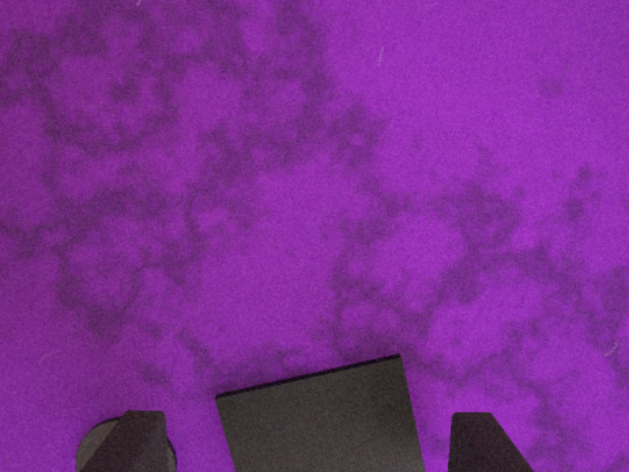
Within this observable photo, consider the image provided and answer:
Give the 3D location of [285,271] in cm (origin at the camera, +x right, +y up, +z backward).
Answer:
(-0.7, -0.9, -11.4)

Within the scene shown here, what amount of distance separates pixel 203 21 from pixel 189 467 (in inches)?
4.24

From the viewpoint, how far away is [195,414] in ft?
0.385

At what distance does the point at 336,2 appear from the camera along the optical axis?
0.351ft

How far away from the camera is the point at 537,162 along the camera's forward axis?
0.365 feet

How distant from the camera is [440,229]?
0.113 meters

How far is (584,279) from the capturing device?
114 mm

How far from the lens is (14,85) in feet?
0.355

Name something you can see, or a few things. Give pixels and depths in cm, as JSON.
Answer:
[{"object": "tile", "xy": [327, 457], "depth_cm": 11.6}]

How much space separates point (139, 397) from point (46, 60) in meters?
0.081

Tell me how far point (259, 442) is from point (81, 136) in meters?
0.084

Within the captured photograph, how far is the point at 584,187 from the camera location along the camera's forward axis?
112mm

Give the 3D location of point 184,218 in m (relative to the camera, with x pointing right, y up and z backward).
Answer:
(-0.031, 0.004, -0.112)

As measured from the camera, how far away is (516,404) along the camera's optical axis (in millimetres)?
118
